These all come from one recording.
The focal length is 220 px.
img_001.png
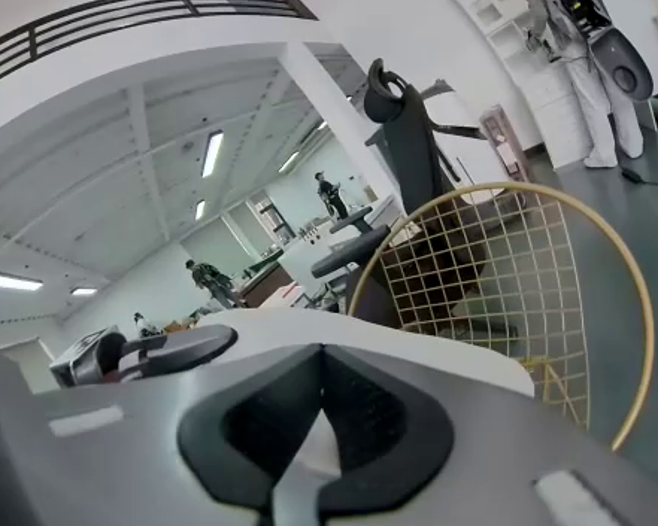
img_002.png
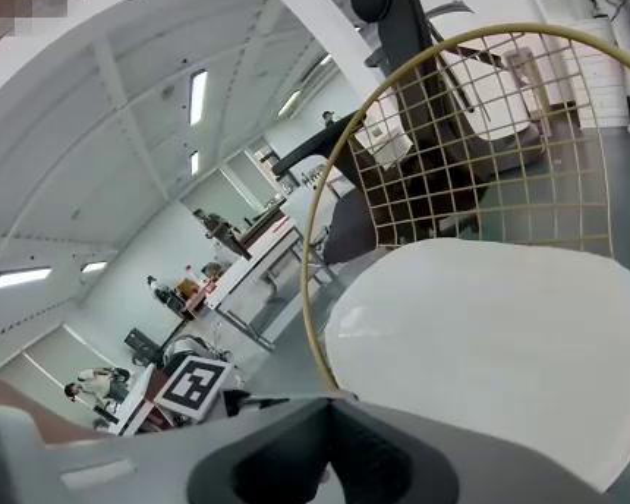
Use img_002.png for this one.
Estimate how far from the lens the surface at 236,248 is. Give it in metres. 1.2 metres
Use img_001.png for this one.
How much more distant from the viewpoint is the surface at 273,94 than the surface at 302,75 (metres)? 0.9 metres
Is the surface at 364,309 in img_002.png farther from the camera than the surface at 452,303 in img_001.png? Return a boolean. False
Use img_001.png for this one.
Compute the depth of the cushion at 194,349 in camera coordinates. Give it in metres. 0.2 metres
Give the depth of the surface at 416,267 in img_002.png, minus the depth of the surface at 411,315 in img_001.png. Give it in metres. -0.2 metres
